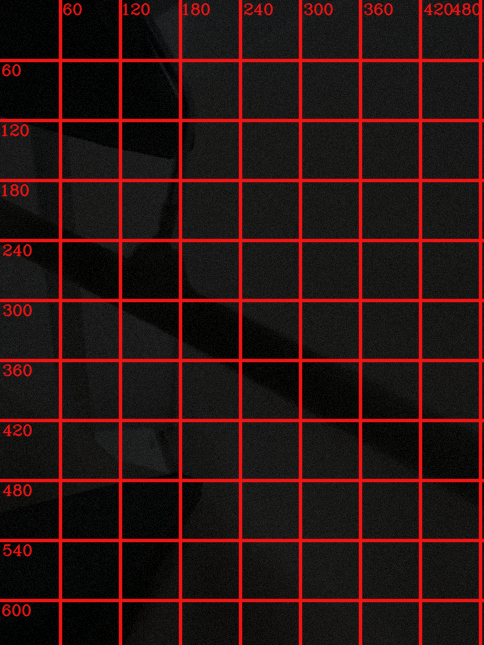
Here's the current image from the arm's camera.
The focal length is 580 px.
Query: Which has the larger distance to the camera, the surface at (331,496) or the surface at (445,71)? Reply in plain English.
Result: Seen from the camera, of the surface at (331,496) and the surface at (445,71) the further one is the surface at (331,496).
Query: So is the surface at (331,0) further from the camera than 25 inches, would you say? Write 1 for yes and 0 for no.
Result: 0
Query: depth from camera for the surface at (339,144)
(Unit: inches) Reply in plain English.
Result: The surface at (339,144) has a depth from the camera of 15.8 inches.
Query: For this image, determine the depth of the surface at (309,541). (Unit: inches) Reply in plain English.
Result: Relative to the camera, the surface at (309,541) sits at a depth of 17.1 inches.
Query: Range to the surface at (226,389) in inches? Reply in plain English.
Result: The surface at (226,389) sits 26.1 inches from the camera.
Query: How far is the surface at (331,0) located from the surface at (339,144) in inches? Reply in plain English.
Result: The estimated distance from the surface at (339,144) to the surface at (331,0) is 4.3 inches.
